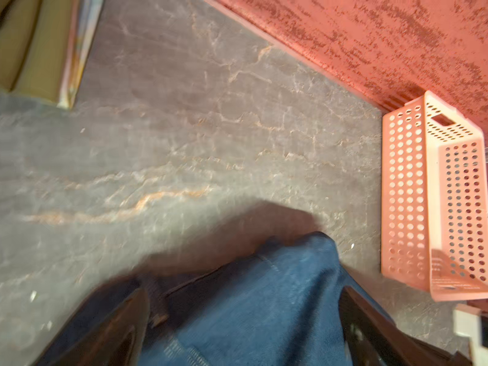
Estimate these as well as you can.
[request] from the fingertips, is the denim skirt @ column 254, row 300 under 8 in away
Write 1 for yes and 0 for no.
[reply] 1
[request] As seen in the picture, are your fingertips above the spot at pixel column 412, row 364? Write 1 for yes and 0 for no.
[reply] 1
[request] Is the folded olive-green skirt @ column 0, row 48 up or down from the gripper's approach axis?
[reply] up
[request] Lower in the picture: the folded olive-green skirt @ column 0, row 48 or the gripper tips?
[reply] the gripper tips
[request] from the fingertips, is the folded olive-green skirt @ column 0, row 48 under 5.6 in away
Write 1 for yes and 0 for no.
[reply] 0
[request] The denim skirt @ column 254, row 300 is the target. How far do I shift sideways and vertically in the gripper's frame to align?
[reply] right: 0.5 in, down: 4.5 in
